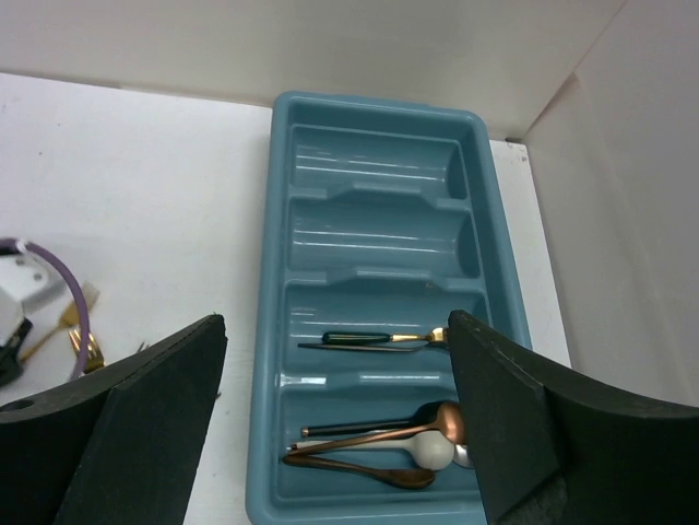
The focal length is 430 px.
distance from camera to the spot at pixel (x=497, y=188) (cm)	56.1
shallower of the spot at pixel (x=569, y=361) and the spot at pixel (x=572, y=454)	spot at pixel (x=572, y=454)
the spot at pixel (x=115, y=400) depth (from camera) (cm)	8.0
